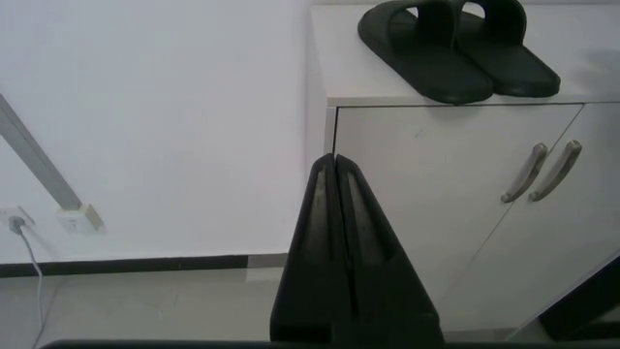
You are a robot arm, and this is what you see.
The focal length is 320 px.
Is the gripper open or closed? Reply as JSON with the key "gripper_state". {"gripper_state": "closed"}
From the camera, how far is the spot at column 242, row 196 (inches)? 23.2
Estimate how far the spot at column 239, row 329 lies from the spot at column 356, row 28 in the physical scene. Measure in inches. 24.2
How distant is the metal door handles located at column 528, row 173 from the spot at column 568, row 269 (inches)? 10.1
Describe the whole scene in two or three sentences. A black gripper points into a plain room with a white wall, a dark baseboard and a pale floor. On the right stands a white cabinet with two curved metal handles and a pair of dark slide sandals on top. On the left, a cord is plugged in low on the wall, near a grey strip that runs diagonally down to a white box.
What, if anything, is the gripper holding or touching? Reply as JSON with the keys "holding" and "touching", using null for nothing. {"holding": null, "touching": null}
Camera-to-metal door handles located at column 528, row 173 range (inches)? 11.3
